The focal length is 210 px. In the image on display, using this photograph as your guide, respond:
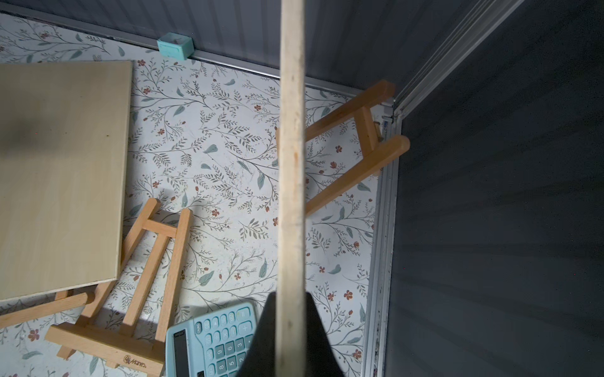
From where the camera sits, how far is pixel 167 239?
1.350ft

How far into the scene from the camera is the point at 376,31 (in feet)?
1.36

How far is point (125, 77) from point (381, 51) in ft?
1.86

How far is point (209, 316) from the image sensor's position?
1.235ft

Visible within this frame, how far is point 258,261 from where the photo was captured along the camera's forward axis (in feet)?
1.40

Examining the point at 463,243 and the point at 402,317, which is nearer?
the point at 463,243

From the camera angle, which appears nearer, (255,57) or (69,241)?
(69,241)

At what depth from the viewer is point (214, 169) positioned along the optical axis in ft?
1.52

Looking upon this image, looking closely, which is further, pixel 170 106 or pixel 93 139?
pixel 170 106

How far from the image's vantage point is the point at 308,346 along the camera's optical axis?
0.07m

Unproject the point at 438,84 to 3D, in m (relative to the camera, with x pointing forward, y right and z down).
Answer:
(0.427, 0.295, -0.190)

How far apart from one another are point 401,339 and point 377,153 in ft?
1.15

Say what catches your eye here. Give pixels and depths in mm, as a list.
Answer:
- blue calculator [212, 340]: 365 mm

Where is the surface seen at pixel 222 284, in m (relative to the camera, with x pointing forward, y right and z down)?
(0.411, -0.135, 0.181)

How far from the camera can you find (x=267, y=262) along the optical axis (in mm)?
426

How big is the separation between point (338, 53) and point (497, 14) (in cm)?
26.2

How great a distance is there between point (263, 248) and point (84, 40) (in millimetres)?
639

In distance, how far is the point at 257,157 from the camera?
47.7cm
